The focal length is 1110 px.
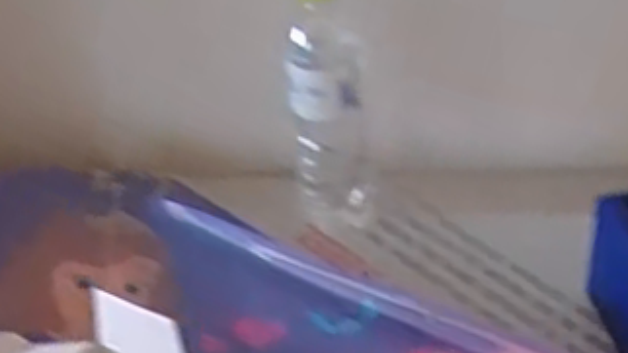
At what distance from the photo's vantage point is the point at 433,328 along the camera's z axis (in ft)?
2.690

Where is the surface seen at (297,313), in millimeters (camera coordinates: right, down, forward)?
(-13, 105, 855)

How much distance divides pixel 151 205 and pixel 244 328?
19.5 cm

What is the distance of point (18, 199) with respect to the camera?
36.94 inches

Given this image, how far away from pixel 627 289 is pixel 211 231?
0.331m

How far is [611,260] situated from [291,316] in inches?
9.58

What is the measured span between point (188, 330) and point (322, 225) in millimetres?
152

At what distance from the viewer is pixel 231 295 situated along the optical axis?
0.867 meters

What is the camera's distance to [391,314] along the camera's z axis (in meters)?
0.839

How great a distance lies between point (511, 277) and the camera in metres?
0.870

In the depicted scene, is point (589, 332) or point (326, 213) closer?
point (589, 332)

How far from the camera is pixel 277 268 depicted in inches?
34.22

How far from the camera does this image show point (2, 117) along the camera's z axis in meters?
0.988

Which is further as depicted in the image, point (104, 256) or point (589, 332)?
point (104, 256)

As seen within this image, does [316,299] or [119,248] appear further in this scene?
[119,248]

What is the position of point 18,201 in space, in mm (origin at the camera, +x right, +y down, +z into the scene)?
(-249, 21, 936)

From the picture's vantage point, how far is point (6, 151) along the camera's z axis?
0.994 metres

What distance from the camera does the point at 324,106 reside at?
2.815 ft

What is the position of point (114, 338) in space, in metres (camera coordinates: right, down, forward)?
(-0.123, 0.100, 0.684)

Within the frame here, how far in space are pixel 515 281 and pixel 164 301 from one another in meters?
0.282

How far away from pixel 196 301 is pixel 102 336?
0.662ft
